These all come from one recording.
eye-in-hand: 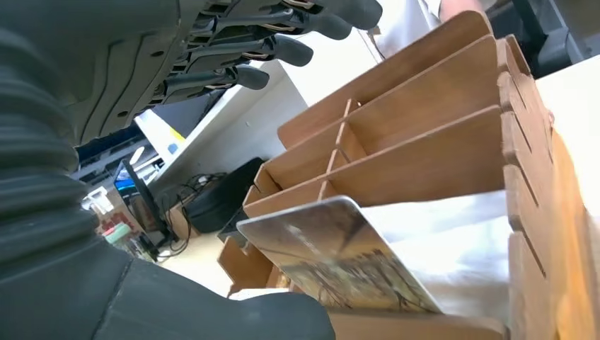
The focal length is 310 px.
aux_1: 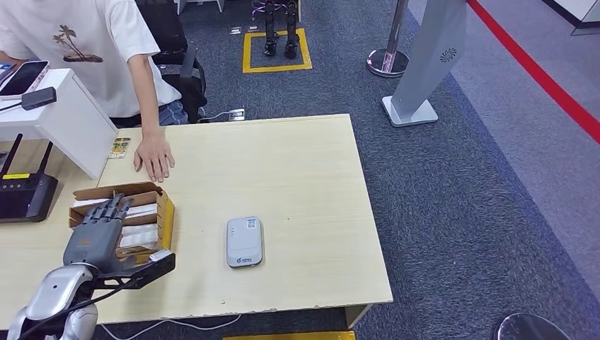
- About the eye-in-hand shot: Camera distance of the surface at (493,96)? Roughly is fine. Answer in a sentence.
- Along the camera's viewing axis, the surface at (493,96) is 0.17 m out.
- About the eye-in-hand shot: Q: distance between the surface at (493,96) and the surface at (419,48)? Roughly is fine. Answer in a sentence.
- From the surface at (493,96) to the surface at (419,48) it is 0.05 m.
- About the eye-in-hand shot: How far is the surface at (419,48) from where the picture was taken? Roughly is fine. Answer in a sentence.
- The z-distance from the camera to the surface at (419,48) is 0.19 m.
